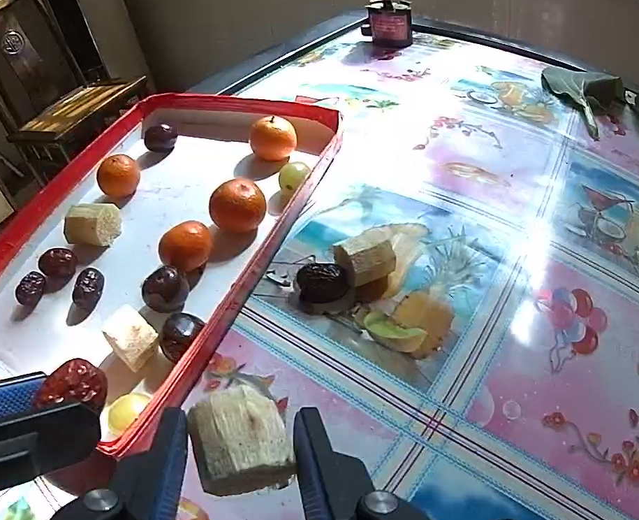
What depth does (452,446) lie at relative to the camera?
17.8 cm

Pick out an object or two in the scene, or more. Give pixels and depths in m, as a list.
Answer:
- yellow grape [126,413]: 0.177 m
- counter [592,343]: 0.205 m

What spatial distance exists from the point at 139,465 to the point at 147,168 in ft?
1.03

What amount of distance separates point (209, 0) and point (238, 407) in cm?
178.7

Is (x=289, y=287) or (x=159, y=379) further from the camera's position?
(x=289, y=287)

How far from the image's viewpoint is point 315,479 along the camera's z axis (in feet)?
0.28

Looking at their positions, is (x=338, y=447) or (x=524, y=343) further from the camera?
(x=524, y=343)

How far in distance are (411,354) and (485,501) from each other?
8.3 cm

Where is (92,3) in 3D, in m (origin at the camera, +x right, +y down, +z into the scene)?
(-0.878, -1.135, 1.401)

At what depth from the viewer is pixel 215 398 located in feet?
0.35

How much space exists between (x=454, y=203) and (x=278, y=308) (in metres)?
0.15

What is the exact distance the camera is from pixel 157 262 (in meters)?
0.27

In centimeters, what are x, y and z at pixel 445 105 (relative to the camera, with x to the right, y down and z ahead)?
(12.9, -15.5, 39.9)

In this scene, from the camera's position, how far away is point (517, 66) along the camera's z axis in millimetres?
469

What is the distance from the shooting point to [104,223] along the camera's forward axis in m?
0.28

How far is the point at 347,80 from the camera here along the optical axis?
1.482 ft

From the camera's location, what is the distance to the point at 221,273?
259 millimetres

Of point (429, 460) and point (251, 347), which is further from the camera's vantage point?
point (251, 347)
